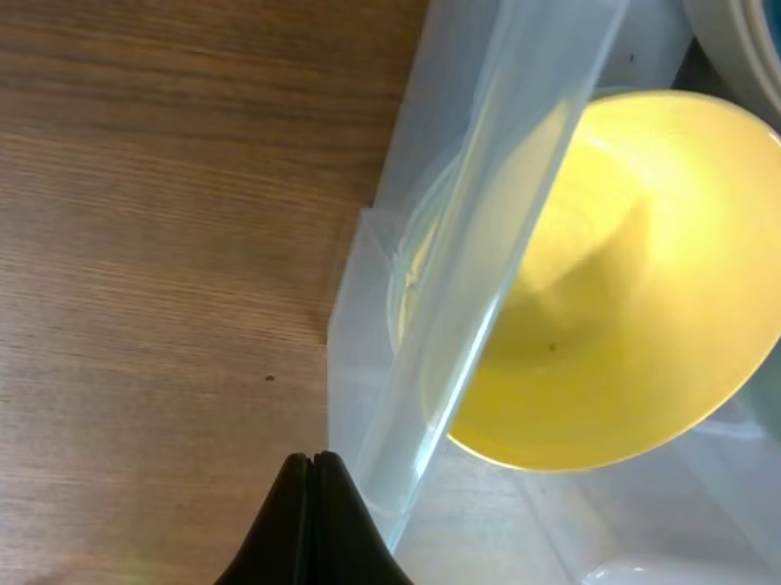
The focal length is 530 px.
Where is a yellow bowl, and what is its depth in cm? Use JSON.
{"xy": [654, 293], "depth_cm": 19.8}
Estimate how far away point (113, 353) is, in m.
0.229
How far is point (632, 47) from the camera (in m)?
0.189
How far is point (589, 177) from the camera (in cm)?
19.5
